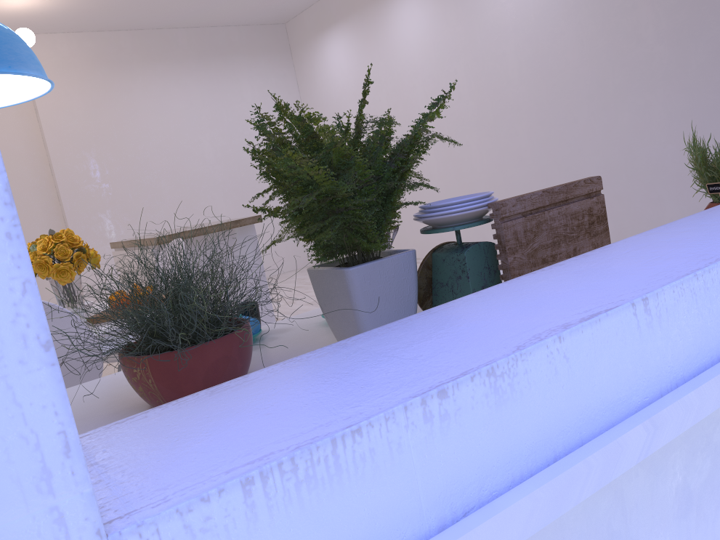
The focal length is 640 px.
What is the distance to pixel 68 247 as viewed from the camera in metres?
2.14

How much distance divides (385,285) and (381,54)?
5.73 meters

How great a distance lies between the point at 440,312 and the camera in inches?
24.0

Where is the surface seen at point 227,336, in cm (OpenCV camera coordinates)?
(-23, 11, 110)

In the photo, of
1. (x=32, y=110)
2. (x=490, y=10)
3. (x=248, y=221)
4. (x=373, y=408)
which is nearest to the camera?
(x=373, y=408)

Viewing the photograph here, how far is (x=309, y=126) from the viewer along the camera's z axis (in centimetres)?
109

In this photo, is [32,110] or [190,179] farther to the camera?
[190,179]

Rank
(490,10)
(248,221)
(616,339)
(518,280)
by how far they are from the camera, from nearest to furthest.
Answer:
(616,339)
(518,280)
(248,221)
(490,10)

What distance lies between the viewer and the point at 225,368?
43.5 inches

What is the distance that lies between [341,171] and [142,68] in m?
6.51

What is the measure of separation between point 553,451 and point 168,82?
23.9 feet

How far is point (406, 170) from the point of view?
1180mm

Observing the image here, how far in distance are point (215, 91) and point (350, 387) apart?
24.3 ft

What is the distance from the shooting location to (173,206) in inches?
279

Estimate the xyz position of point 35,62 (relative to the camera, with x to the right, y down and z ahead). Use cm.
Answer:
(-96, -62, 192)

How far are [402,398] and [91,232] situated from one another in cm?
684

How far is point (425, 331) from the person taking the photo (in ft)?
1.80

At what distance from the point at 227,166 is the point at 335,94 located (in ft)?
4.87

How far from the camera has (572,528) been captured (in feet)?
2.60

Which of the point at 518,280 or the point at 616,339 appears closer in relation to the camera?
the point at 616,339

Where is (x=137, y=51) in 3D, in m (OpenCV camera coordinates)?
(-2.36, -2.33, 6.87)

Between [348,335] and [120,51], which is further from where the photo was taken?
[120,51]

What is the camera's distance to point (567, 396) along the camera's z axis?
1.55 feet
